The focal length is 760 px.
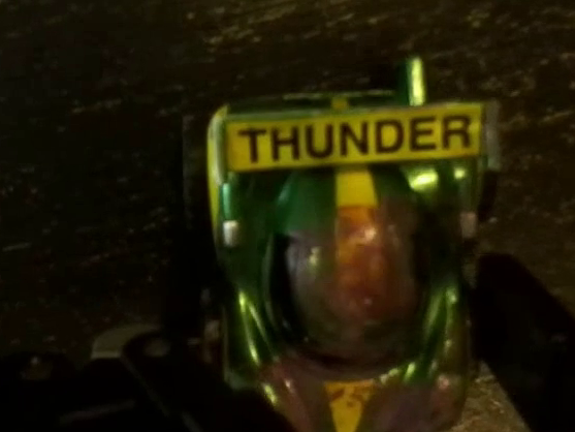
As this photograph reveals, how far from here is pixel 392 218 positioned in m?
0.150

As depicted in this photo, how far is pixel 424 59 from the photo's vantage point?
185 millimetres

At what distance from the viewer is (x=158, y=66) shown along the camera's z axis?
0.574ft

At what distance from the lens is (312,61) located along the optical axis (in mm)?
180

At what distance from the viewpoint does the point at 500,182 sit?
0.191 metres

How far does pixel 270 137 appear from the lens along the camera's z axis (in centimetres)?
14.8

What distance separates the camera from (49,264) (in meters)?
0.178

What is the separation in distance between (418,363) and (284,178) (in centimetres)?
4.6

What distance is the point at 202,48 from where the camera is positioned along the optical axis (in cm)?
17.6

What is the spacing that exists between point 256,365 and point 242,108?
5.4 cm

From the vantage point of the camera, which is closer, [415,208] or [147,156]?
[415,208]

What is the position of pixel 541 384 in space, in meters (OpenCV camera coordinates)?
(0.044, 0.030, 0.140)

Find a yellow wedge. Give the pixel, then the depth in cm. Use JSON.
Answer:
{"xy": [350, 407], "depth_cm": 15.5}

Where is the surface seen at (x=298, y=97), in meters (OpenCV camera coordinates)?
(0.002, -0.028, 0.178)

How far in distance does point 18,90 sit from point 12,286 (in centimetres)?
4.7

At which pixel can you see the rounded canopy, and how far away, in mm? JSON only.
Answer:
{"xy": [354, 299], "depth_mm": 150}

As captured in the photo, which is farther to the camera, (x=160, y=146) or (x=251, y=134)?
(x=160, y=146)

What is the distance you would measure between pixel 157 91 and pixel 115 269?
44 mm
